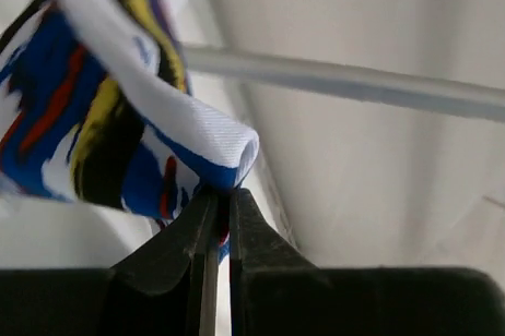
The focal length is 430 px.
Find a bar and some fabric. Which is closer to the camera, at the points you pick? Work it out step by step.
Bar: pixel (415, 87), depth ≈ 26.6 cm
Fabric: pixel (87, 109), depth ≈ 14.9 cm
Compare the depths: 14.9 < 26.6
Answer: fabric
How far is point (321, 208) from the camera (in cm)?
80.0
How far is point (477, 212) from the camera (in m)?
0.610
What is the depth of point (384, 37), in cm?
46.6
